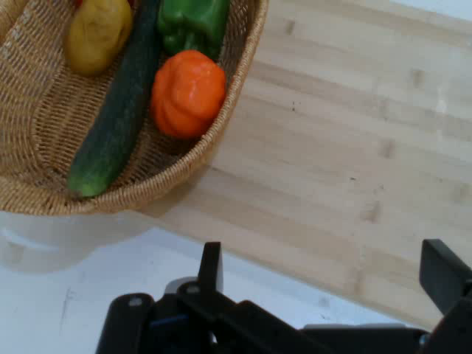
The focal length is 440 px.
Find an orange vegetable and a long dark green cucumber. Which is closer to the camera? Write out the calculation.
Orange vegetable: at (187, 97), depth ≈ 39.9 cm
Long dark green cucumber: at (104, 154), depth ≈ 35.7 cm
Depths: 35.7 < 39.9
Closer to the camera: long dark green cucumber
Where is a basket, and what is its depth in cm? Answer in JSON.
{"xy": [49, 105], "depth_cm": 48.0}
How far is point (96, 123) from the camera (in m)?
0.39
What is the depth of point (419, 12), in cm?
51.1
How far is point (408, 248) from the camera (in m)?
0.41
